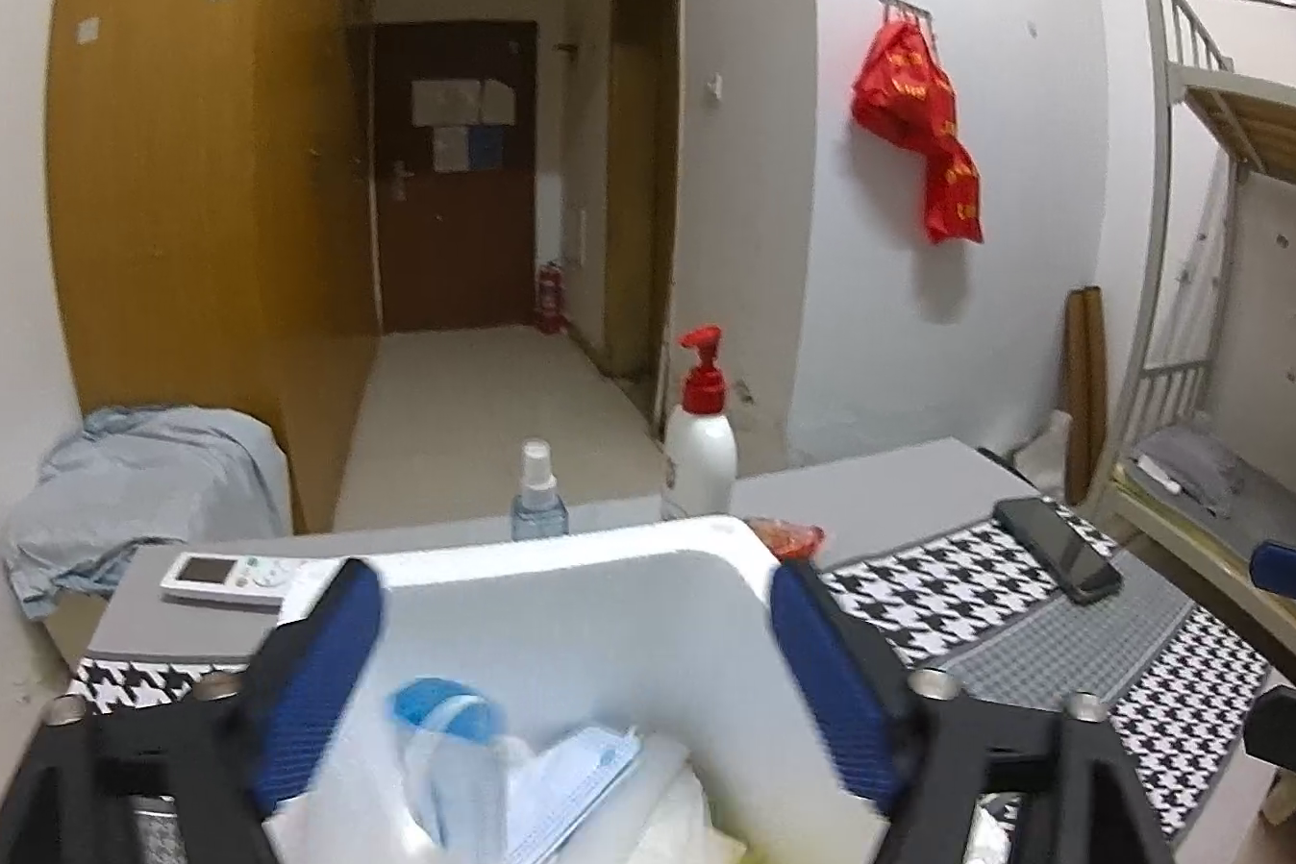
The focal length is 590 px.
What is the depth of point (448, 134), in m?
3.40
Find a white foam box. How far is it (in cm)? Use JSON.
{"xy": [646, 630], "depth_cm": 21.9}
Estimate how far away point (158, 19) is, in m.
0.86
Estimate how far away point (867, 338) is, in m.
1.47
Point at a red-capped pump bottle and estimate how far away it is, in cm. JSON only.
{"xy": [700, 439], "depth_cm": 35.6}
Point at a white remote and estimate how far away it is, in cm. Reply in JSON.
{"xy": [197, 578], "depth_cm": 38.5}
